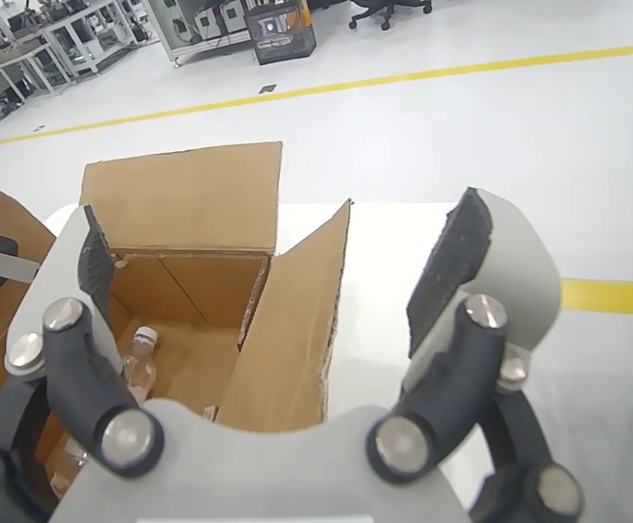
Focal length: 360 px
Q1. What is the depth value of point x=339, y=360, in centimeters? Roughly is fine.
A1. Around 46 cm.

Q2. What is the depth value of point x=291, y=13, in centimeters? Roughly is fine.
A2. Around 247 cm.

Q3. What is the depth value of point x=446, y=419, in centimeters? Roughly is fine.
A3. Around 7 cm.

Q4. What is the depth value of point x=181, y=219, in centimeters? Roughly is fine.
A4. Around 40 cm.

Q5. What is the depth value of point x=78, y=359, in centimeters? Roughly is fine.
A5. Around 7 cm.

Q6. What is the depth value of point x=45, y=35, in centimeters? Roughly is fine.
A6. Around 358 cm.

